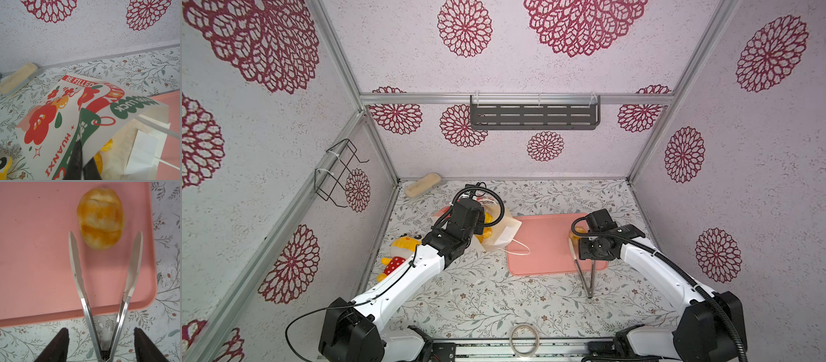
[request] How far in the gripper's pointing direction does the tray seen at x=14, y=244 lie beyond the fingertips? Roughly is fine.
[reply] approximately 5 in
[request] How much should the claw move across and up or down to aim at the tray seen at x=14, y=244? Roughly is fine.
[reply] left 6 in; up 2 in
